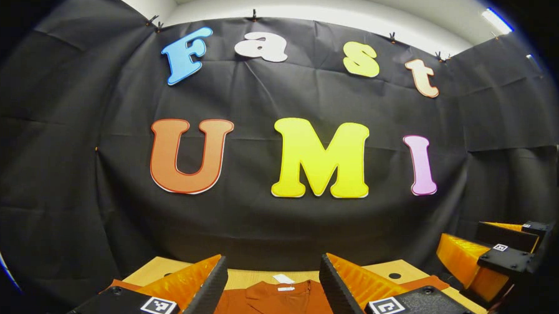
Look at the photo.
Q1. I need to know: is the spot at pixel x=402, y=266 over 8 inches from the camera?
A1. yes

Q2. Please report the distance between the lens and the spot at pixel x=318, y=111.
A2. ~21.8 inches

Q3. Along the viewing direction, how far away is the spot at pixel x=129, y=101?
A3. ~21.5 inches

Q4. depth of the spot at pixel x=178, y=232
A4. ~20.7 inches

